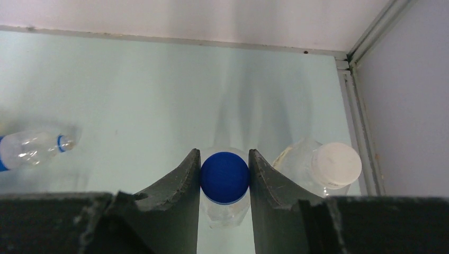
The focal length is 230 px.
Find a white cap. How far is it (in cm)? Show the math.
Location: (335, 169)
Endpoints: (312, 165), (361, 165)
Apparent span = 361 - 312 = 49 px
Physical span: about 4.2 cm
Distance from the camera = focal length * physical span / apparent span = 230 * 4.2 / 49 = 19.7 cm
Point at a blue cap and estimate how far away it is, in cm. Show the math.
Location: (225, 171)
Endpoints: (225, 152), (225, 203)
Apparent span = 203 - 152 = 51 px
Physical span: about 2.8 cm
Distance from the camera = focal length * physical span / apparent span = 230 * 2.8 / 51 = 12.6 cm
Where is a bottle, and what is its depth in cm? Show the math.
Location: (30, 147)
Endpoints: (32, 130), (38, 164)
Apparent span = sqrt((38 - 32)^2 + (164 - 130)^2) = 35 px
Physical span: about 5.9 cm
Distance from the camera = focal length * physical span / apparent span = 230 * 5.9 / 35 = 38.8 cm
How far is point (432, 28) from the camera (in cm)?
38.3
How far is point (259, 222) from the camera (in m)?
0.10
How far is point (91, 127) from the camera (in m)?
0.44
